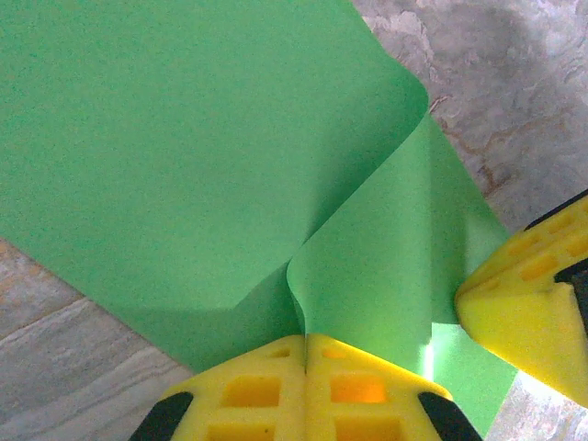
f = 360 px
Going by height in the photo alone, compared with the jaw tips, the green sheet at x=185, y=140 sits higher.
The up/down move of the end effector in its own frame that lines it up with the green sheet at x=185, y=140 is 0.05 metres up.
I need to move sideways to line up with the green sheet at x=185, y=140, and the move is 0.03 metres left.
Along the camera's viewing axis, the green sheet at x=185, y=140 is 0.08 metres out.
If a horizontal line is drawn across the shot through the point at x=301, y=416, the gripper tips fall above it.
